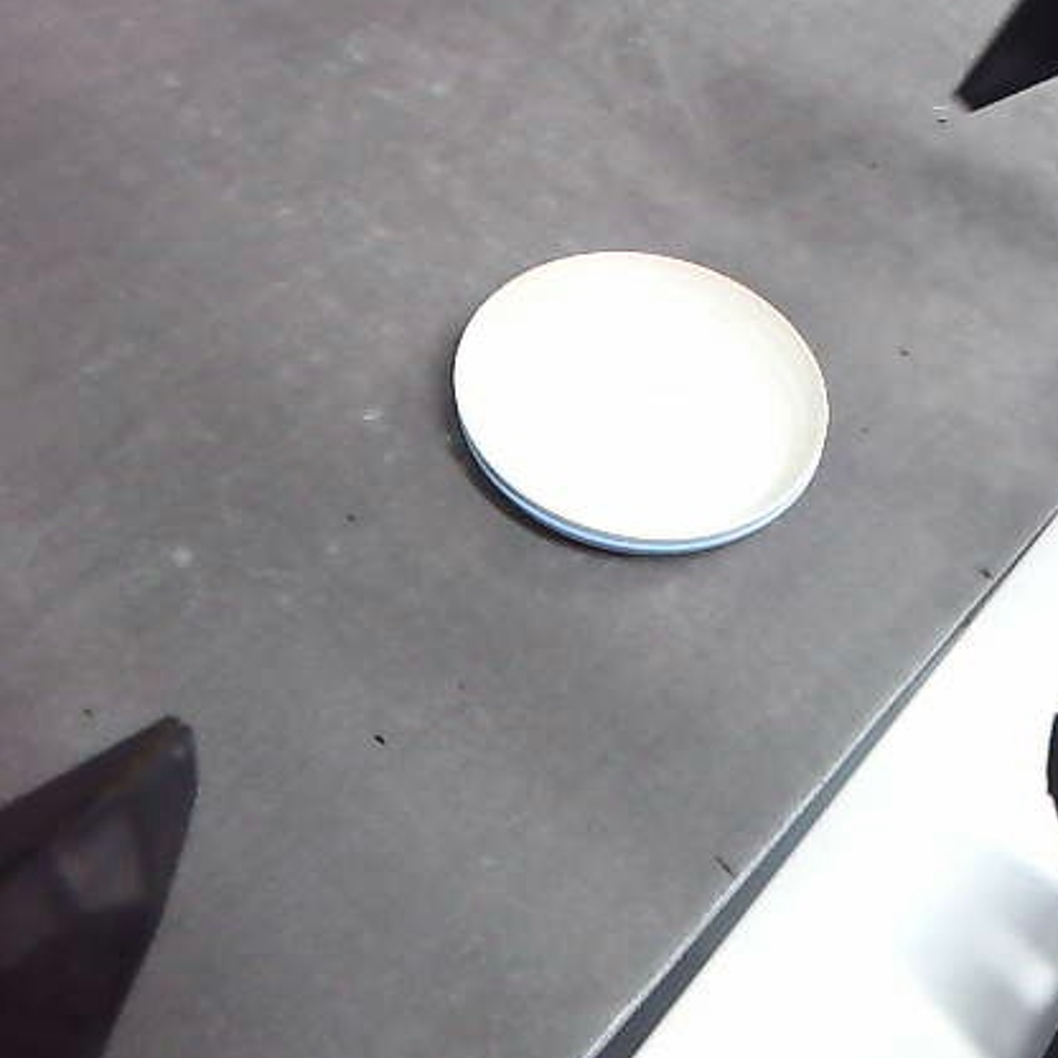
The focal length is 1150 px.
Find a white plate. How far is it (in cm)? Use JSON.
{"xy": [639, 400], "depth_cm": 64.1}
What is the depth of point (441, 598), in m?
0.554
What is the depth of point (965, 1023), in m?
0.461
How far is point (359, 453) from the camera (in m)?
0.603
